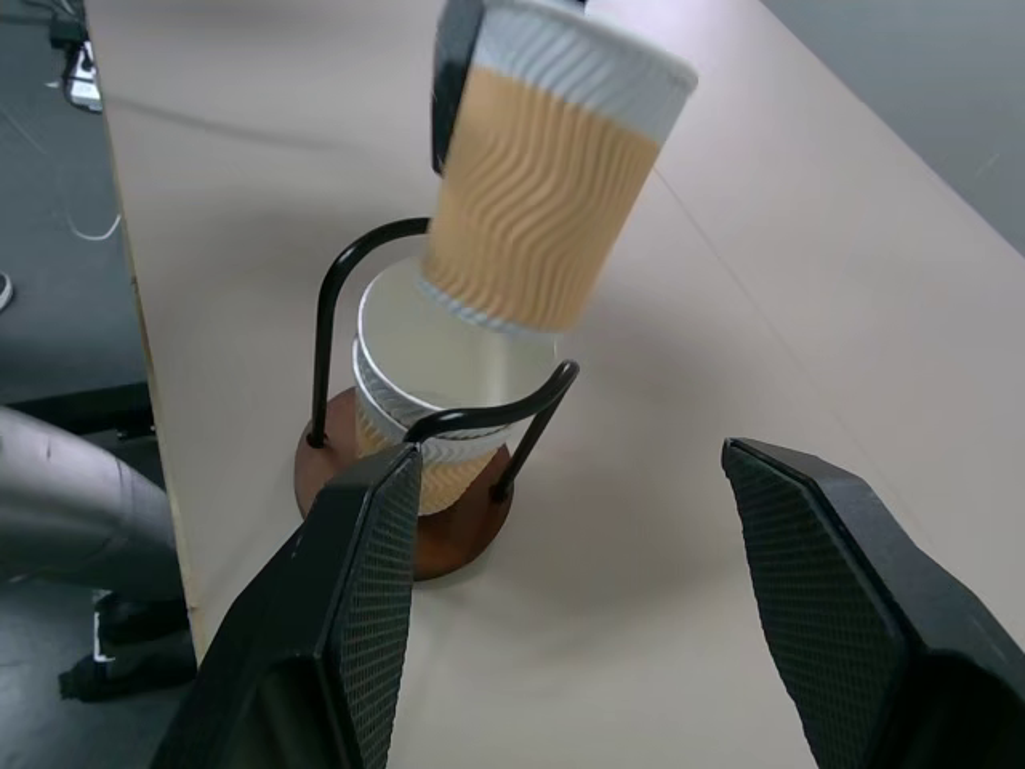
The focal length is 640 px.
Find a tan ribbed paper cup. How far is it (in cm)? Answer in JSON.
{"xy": [570, 104], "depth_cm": 15.2}
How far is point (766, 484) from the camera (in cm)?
9.0
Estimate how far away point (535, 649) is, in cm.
29.1
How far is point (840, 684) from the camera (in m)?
0.070
